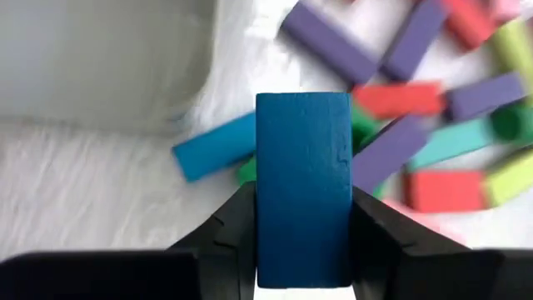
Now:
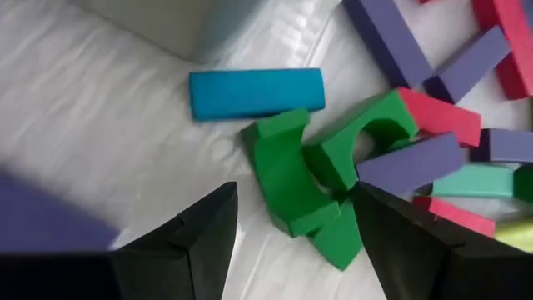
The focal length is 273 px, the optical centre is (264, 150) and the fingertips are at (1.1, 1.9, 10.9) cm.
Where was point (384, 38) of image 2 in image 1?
[326, 50]
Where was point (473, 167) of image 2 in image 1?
[445, 131]
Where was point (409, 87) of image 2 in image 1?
[364, 82]
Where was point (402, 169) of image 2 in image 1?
[375, 162]
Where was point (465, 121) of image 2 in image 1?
[424, 93]
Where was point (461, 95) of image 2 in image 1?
[413, 70]
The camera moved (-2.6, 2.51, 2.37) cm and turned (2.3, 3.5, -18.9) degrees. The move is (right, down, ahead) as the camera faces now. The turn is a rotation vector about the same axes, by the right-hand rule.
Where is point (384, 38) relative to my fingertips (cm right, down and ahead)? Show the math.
Match in image 1: (326, 50)
Lens distortion: small
With the camera's turn undone = (326, 50) rotated by (-2.3, -3.5, 18.9) degrees = (335, 85)
Disparity in x = 335 - 384 = -49 px
Pixels from centre = 335 - 264 = 71 px
Depth = (focal length × move right - pixels from centre × move ahead) / disparity = (273 × (-2.6) - 71 × 2.37) / (-49) = (-709.8 - 168.27) / (-49) = -878.07 / (-49) = 17.9 cm
Right of the camera = (x - centre x) × depth / focal length = (384 - 264) × 17.9 / 273 = 7.9 cm
Down from the camera = (y - centre y) × depth / focal length = (38 - 150) × 17.9 / 273 = -7.3 cm
Offset = (right, down, depth) - fingertips = (7.9, -7.3, 17.9) - (1.1, 1.9, 10.9) = (6.8, -9.2, 7.0) cm
Between the fingers? no
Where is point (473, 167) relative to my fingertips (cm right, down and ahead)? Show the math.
Match in image 1: (445, 131)
Lens distortion: small
With the camera's turn undone = (445, 131) rotated by (-2.3, -3.5, 18.9) degrees = (417, 197)
Disparity in x = 417 - 473 = -56 px
Pixels from centre = 417 - 264 = 153 px
Depth = (focal length × move right - pixels from centre × move ahead) / disparity = (273 × (-2.6) - 153 × 2.37) / (-56) = (-709.8 - 362.61) / (-56) = -1072.41 / (-56) = 19.2 cm
Right of the camera ≈ 14.9 cm
Down from the camera ≈ 1.2 cm
Offset = (right, down, depth) - fingertips = (14.9, 1.2, 19.2) - (1.1, 1.9, 10.9) = (13.8, -0.7, 8.3) cm
Between the fingers? no
